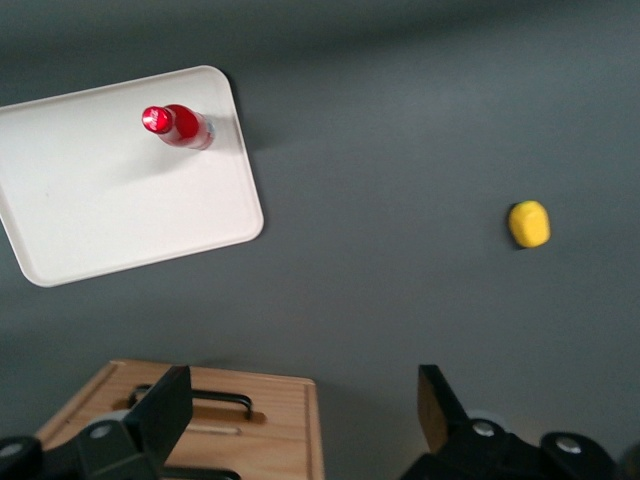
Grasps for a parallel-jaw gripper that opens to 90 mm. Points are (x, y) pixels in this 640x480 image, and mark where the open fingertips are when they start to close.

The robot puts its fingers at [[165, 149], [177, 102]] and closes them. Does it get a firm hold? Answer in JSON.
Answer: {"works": true}

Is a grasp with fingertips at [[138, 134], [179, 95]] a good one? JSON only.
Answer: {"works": true}

